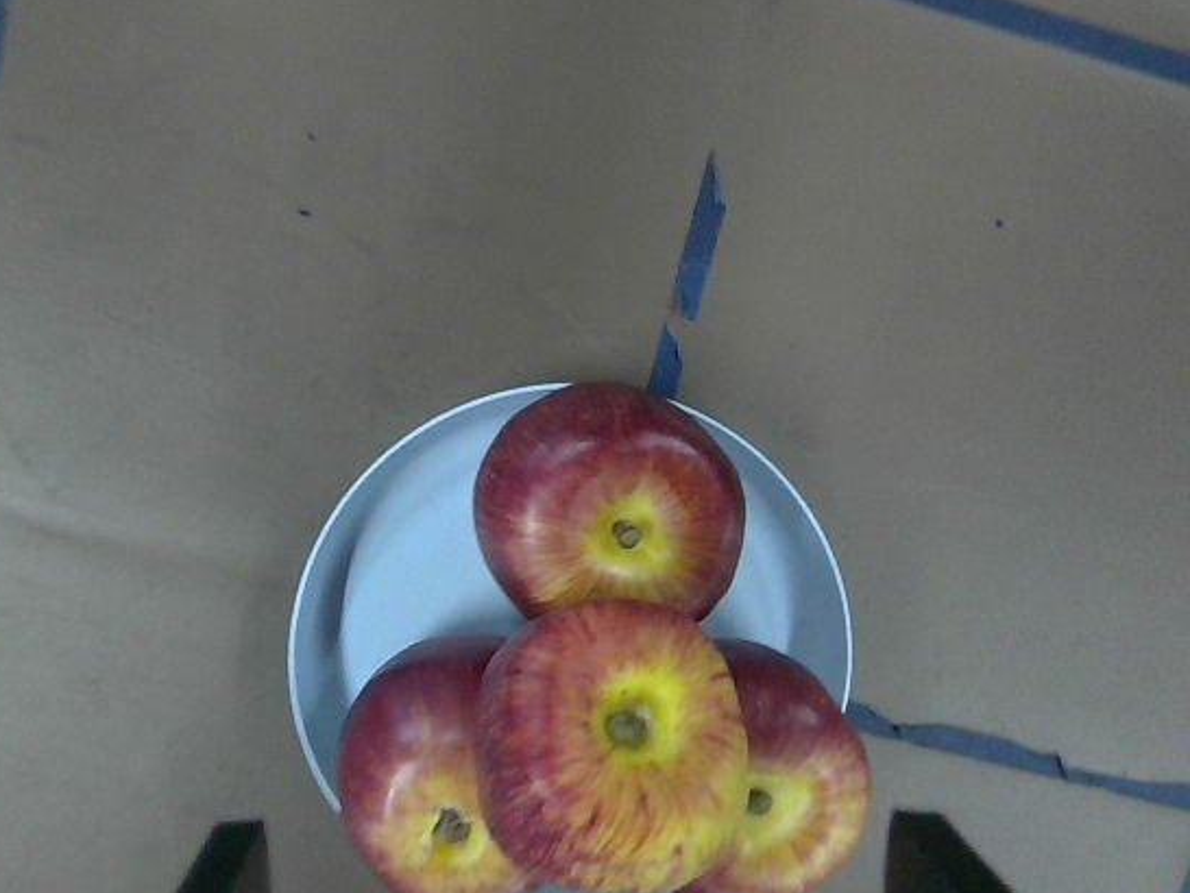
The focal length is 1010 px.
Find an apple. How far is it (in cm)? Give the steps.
Location: (606, 495)
Edge pixels: (475, 498), (743, 502)
Size in pixels = √((743 − 475)² + (502 − 498)²) = 268 px
Physical size ≈ 7.4 cm
Distance = focal length × physical size ÷ size in pixels = 1010 × 7.4 ÷ 268 = 27.9 cm
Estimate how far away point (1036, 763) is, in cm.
35.4
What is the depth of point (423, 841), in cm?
27.8
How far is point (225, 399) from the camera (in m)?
0.332
